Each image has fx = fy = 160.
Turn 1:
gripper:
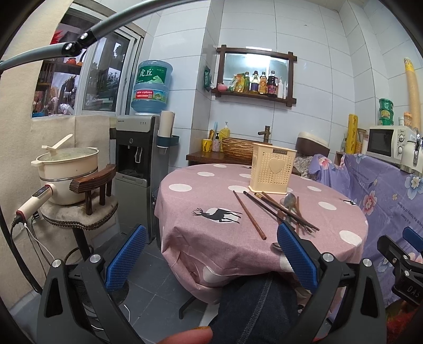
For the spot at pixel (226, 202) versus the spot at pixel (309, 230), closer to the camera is the spot at pixel (309, 230).
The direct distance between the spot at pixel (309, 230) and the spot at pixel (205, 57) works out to 134 centimetres.
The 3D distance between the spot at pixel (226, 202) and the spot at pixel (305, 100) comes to 136 centimetres.
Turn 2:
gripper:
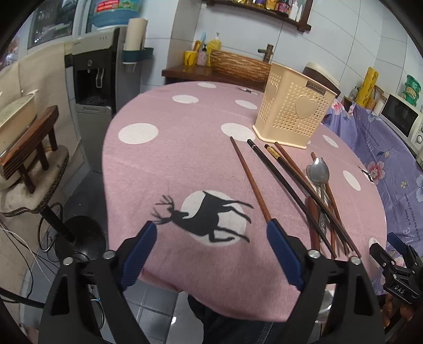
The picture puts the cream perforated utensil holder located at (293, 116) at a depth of 27 centimetres.
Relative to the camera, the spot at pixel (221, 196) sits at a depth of 19 centimetres.
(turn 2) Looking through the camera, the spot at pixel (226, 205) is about 18 centimetres away.
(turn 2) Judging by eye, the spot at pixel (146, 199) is 16 centimetres from the camera.
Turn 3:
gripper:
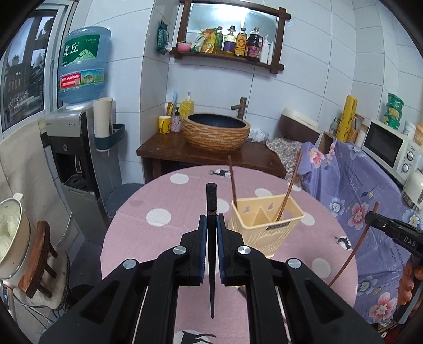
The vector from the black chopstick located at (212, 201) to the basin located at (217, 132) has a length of 65 centimetres.
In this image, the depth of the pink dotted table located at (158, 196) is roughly 50 centimetres.
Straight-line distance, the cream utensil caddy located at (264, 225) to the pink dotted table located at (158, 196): 36 centimetres.
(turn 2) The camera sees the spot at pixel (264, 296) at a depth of 11 centimetres.
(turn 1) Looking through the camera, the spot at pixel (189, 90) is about 105 centimetres away.
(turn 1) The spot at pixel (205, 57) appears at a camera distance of 105 centimetres.
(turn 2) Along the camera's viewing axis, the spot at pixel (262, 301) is 11 centimetres out.
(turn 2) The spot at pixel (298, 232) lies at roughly 17 centimetres from the camera.
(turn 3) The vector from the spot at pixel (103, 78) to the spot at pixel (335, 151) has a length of 150 centimetres.
